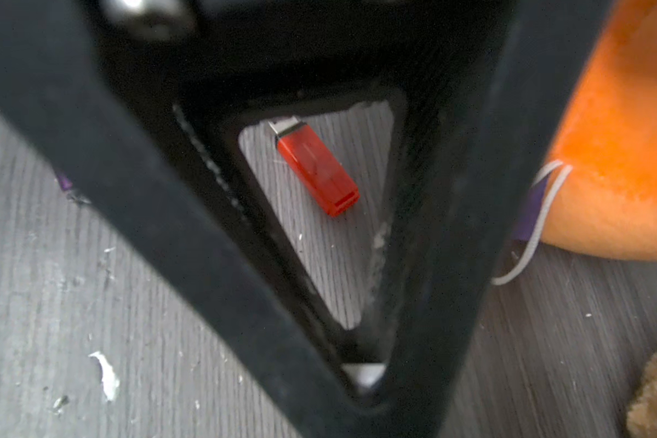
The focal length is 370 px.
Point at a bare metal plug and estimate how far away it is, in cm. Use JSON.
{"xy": [318, 169], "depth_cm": 15.4}
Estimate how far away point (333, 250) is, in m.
0.152
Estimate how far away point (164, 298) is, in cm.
13.2
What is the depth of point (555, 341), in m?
0.161
